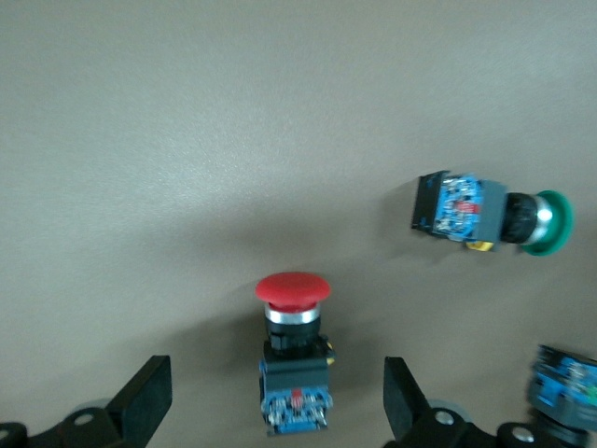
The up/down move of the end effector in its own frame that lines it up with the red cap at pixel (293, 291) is 3 cm up.
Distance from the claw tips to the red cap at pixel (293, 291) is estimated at 3 cm.
